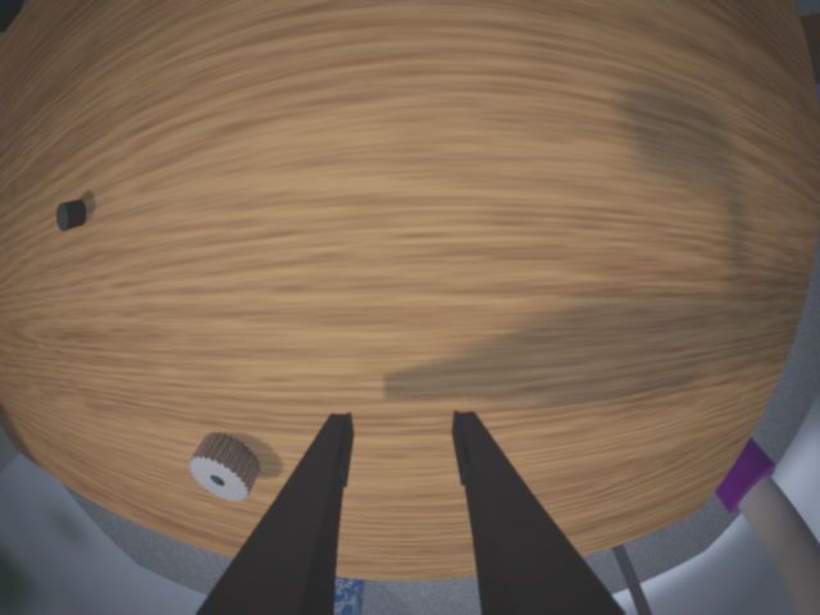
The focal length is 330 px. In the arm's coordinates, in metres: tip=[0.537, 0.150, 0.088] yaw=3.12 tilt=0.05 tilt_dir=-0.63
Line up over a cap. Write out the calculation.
Cap: pixel (71, 214)
Going straight down, the gripper lands at: (403, 393)
Gap right in the picture ≈ -0.175 m
Gap up in the picture ≈ 0.099 m
Picture right, in the arm's axes = (cos(yaw), sin(yaw)) = (cos(3.12), sin(3.12)) = (-1.000, 0.022)
Picture up, in the arm's axes = (-sin(yaw), cos(yaw)) = (-0.022, -1.000)
Move = gap right × picture right + gap up × picture up = -0.175 × (-1.000, 0.022) + 0.099 × (-0.022, -1.000) = (0.173, -0.103) m
Goal = tip + move = (0.537, 0.150) + (0.173, -0.103) = (0.710, 0.047) m
Distance to move = √(0.173² + (-0.103)²) = 0.201 m
Already lined up (within 0.02 m)? 0.201 ≥ 0.02, so no
